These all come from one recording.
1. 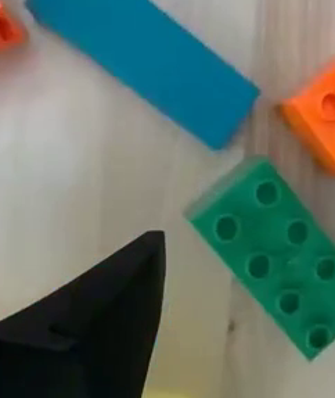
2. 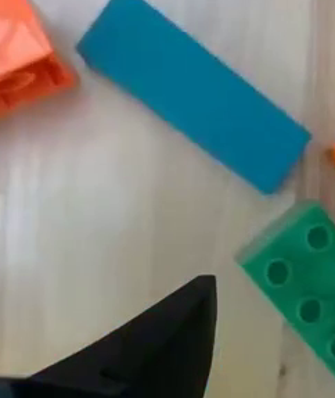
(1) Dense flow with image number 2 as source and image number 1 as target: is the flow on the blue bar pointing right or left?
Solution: Left
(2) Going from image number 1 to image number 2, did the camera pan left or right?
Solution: Left
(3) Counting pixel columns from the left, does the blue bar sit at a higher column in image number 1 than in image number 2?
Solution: No
